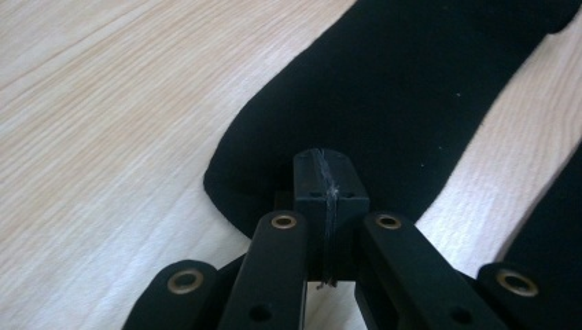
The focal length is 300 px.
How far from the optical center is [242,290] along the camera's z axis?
0.051 metres

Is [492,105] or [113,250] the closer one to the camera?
[113,250]

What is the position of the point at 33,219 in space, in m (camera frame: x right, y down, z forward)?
(-0.092, 0.020, 0.105)

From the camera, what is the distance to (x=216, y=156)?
0.115 meters

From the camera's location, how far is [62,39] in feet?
0.450

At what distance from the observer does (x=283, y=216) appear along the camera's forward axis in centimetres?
7.2

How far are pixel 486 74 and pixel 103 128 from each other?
0.552 ft

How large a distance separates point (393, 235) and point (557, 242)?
84 mm

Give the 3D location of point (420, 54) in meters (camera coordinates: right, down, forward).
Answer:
(0.060, -0.051, 0.136)

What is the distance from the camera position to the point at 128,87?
0.421ft

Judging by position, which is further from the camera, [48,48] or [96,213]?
[48,48]

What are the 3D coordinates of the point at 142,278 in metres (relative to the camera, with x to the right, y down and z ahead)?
(-0.050, 0.038, 0.099)

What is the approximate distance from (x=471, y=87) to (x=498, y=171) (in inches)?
1.55

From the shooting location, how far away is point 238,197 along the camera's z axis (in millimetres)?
94

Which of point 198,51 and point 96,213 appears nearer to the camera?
point 96,213

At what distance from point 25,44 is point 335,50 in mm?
142

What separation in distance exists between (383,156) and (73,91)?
5.14 inches

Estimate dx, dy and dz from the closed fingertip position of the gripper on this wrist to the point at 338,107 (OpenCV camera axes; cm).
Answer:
(0.8, -2.9, 0.3)

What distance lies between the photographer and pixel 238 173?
3.79 inches

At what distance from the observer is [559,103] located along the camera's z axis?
131 mm

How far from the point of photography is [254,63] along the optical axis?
13.4 cm

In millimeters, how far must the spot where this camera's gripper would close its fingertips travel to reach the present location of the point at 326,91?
41

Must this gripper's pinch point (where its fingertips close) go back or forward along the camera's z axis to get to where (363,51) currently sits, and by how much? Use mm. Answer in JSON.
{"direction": "forward", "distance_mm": 24}

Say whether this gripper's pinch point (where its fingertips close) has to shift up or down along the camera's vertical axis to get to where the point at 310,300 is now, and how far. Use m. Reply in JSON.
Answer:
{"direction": "down", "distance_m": 0.038}

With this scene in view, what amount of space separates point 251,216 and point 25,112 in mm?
109
